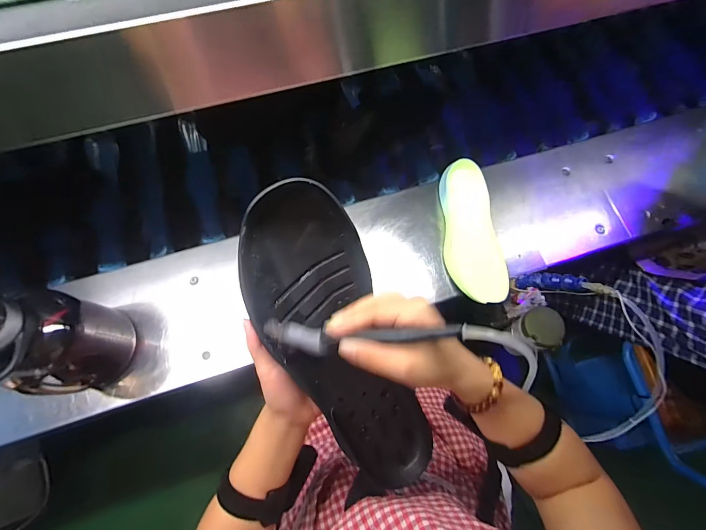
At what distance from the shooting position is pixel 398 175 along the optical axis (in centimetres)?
87.9

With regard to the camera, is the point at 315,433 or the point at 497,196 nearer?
the point at 315,433

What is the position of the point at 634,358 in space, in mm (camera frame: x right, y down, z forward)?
(674, 224, 814)

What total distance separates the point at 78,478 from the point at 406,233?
1.280 metres

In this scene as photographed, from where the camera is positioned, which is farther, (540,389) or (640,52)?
(540,389)

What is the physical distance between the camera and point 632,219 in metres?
0.705

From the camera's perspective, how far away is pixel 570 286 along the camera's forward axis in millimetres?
524

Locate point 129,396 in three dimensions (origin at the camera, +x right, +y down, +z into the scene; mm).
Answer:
(-367, 217, 606)

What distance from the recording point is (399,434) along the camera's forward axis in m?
0.378

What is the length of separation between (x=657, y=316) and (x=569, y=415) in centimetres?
51.9

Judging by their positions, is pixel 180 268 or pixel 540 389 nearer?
pixel 180 268

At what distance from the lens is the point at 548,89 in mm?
797

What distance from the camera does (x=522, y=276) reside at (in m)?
0.621

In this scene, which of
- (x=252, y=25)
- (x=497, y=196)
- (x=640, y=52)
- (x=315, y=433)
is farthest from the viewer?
(x=640, y=52)

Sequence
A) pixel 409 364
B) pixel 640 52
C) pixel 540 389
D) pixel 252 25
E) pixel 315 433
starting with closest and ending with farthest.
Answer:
pixel 409 364 < pixel 315 433 < pixel 252 25 < pixel 640 52 < pixel 540 389

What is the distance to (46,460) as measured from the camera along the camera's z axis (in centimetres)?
108.1

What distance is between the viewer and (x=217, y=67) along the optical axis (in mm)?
566

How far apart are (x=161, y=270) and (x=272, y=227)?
436mm

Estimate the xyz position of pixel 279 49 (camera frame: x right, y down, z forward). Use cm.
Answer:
(-10.9, -32.4, 53.7)

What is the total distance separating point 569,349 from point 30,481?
163.1 centimetres

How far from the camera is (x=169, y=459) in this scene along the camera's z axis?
1300 millimetres

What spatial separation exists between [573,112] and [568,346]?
68.8 cm

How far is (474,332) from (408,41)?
64.8 cm
